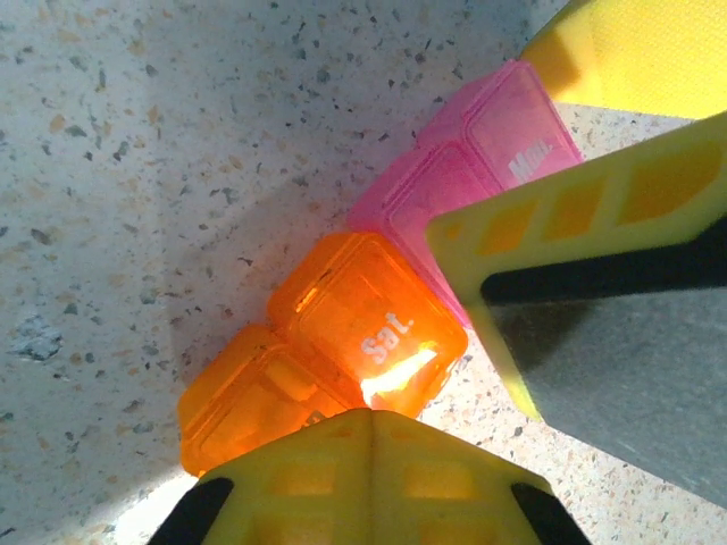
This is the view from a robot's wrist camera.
In this photo, of the point at (304, 320) and the point at (615, 418), the one closer to the camera is the point at (615, 418).
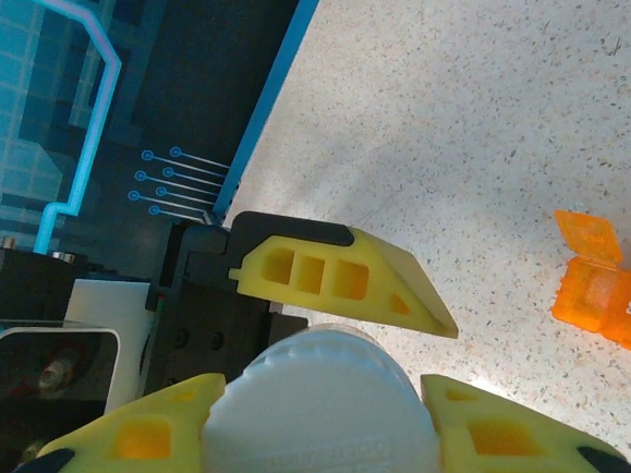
In this photo, of the point at (606, 367) and the point at (478, 100), the one closer to the camera is the point at (606, 367).
